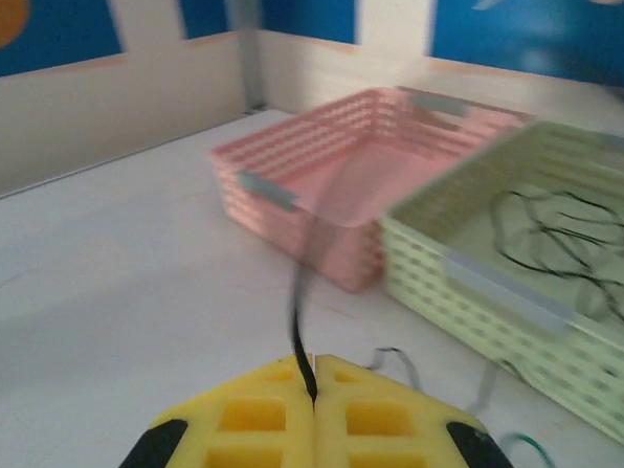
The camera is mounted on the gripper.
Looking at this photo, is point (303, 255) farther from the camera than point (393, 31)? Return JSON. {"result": false}
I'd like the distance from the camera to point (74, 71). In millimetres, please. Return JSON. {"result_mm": 621}
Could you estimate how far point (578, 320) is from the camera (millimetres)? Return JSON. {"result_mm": 220}
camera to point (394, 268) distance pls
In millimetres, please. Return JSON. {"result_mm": 330}
